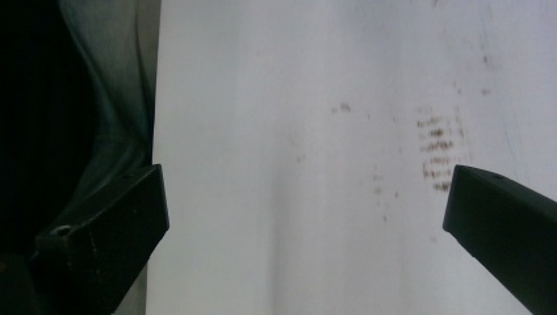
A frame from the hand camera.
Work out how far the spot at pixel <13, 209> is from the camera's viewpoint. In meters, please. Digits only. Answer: 0.254
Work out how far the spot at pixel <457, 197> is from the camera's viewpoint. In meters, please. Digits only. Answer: 0.090
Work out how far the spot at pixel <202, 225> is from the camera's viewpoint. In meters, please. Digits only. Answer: 0.225
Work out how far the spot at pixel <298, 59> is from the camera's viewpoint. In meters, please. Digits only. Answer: 0.253
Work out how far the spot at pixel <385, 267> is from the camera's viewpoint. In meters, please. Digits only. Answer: 0.221
